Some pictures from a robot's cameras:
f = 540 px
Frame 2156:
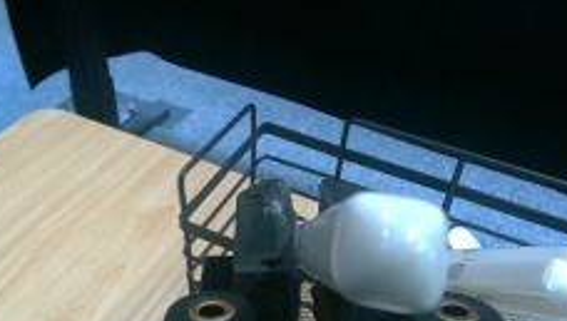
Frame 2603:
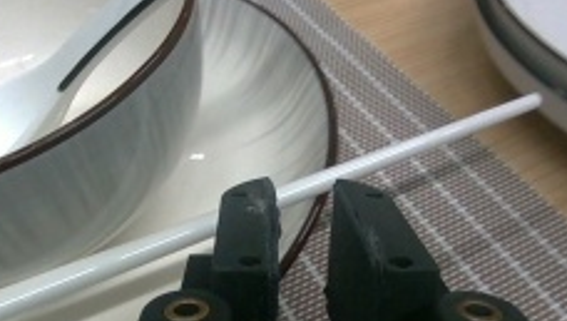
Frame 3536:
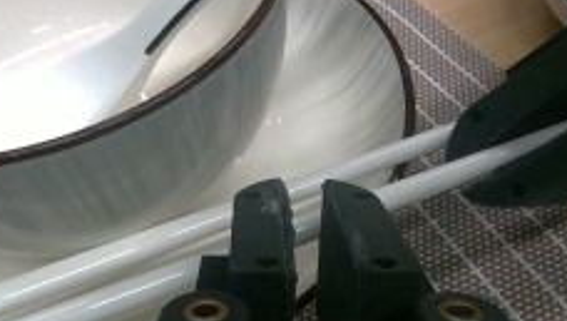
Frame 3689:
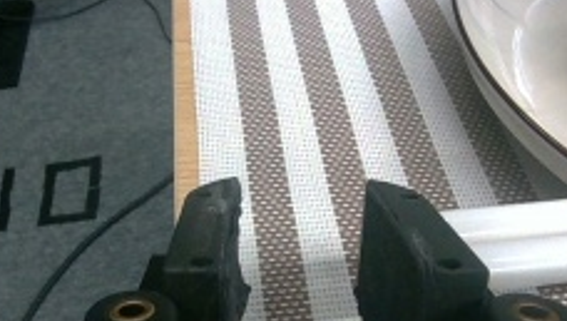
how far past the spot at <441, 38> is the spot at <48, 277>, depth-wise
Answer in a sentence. Relative to the spot at <441, 38>, the spot at <48, 277> is further back by 65.0 cm.
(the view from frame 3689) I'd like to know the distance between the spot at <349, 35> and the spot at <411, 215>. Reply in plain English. Straight-line distance, the spot at <349, 35> to the spot at <411, 215>: 12.4 cm.
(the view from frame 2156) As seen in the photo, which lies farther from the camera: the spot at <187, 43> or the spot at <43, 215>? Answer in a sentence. Comparing how far the spot at <187, 43> and the spot at <43, 215> are from the camera, the farther is the spot at <187, 43>.
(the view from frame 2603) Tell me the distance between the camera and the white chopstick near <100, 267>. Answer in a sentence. The range from the camera to the white chopstick near <100, 267> is 10.3 cm.
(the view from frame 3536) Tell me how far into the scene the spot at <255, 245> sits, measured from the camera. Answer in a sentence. Along the camera's viewing axis, the spot at <255, 245> is 7.8 cm out.
